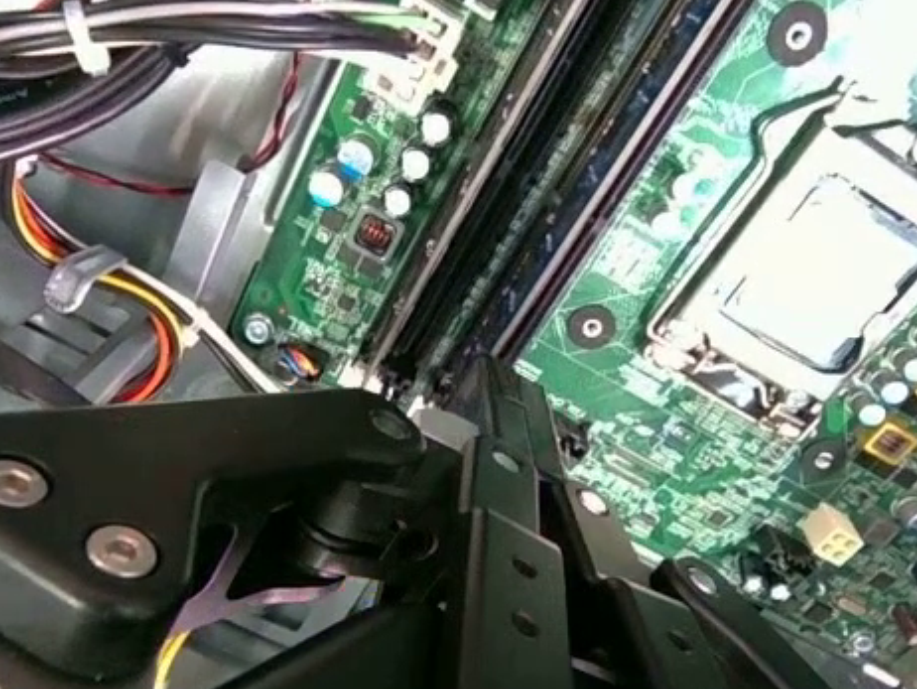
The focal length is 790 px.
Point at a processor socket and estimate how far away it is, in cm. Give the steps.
Position in the image: (830, 241)
Opposite edges: (735, 409), (900, 125)
Apparent span = √((900 − 735)² + (409 − 125)²) = 328 px
Real span ≈ 7.3 cm
Depth = focal length × real span / apparent span = 790 × 7.3 / 328 = 17.6 cm
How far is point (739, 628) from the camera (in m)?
0.115
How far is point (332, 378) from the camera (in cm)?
21.2
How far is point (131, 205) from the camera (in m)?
0.204
